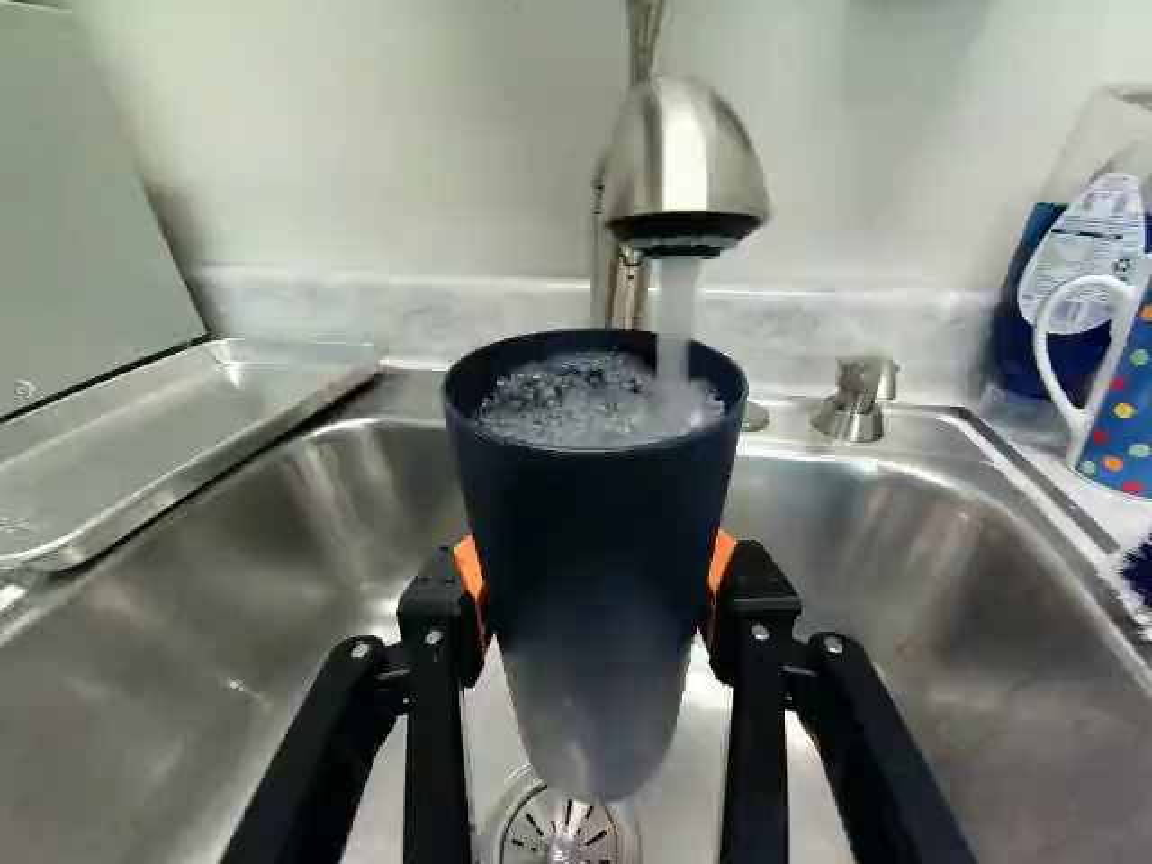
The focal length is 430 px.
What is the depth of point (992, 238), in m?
0.365
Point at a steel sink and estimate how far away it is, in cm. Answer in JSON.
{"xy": [900, 558], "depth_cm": 33.1}
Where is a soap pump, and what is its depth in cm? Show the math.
Position in the image: (854, 400)
Edge pixels: (844, 440), (863, 357)
Size in pixels = sqrt((863 - 844)**2 + (440 - 357)**2) = 85 px
Actual size ~ 6.6 cm
Depth = focal length * actual size / size in pixels = 430 * 6.6 / 85 = 33.4 cm
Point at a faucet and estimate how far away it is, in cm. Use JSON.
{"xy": [684, 166], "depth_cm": 12.1}
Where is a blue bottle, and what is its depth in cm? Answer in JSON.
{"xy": [1080, 270], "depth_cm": 30.5}
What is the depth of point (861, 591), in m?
0.355
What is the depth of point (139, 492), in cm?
25.0
